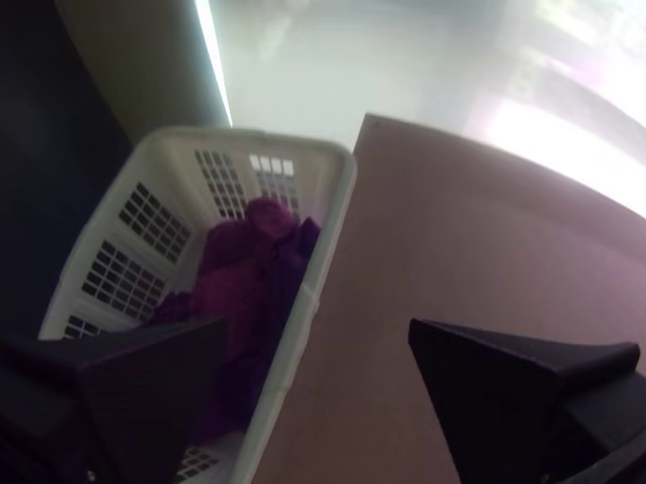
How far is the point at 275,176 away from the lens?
1.656 feet

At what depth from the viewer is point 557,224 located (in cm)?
38.0

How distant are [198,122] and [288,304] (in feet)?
2.178

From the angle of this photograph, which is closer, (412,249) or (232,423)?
(412,249)

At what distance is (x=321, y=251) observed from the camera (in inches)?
14.08

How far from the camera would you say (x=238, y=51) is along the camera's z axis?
1.875 ft

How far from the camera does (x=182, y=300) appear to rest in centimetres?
53.3

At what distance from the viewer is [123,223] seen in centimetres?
47.5

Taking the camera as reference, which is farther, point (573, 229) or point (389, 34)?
point (389, 34)

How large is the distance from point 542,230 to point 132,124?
1.230 m

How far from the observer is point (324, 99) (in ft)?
2.066

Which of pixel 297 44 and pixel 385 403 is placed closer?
pixel 385 403

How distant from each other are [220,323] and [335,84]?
61.0 centimetres

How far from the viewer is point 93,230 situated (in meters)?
0.416

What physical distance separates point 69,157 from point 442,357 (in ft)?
3.836

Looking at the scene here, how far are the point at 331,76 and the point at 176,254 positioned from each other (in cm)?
49.6

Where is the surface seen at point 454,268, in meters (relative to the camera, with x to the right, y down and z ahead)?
(0.161, 0.032, 0.355)

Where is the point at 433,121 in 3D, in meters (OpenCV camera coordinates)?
(0.232, -0.253, 0.585)

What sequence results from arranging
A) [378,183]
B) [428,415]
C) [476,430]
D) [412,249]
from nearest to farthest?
[476,430]
[428,415]
[412,249]
[378,183]

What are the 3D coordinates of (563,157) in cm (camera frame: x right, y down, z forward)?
(52.4, -18.8, 50.7)

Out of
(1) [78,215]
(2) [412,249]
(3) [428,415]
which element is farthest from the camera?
(1) [78,215]

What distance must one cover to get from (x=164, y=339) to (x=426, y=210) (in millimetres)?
379

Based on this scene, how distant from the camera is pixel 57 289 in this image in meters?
0.359
